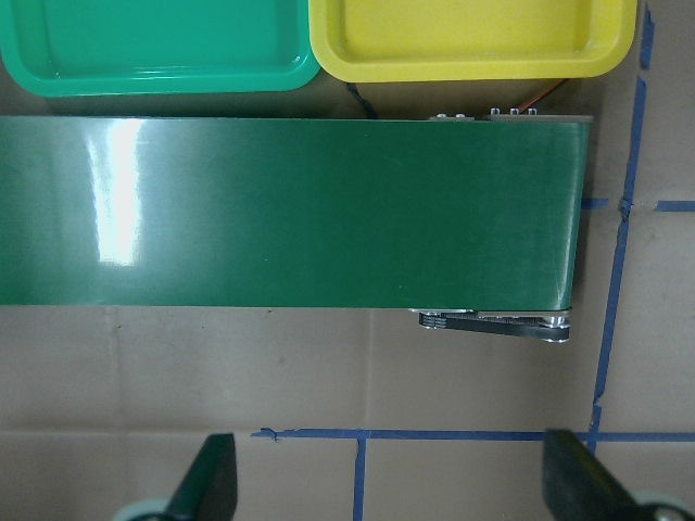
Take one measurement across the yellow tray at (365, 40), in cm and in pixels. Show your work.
Real span ≈ 25.7 cm
Opposite edges: (312, 41), (631, 41)
Span in the image = 631 − 312 = 319 px
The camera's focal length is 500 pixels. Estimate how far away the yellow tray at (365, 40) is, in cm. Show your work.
Depth = focal length × real span ÷ span in the image = 500 × 25.7 ÷ 319 = 40.3 cm
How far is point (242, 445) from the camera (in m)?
0.513
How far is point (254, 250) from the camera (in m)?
0.395
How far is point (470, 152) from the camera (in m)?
0.381
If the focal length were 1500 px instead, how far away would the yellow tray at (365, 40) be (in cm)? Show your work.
Depth = focal length × real span ÷ span in the image = 1500 × 25.7 ÷ 319 = 120.8 cm
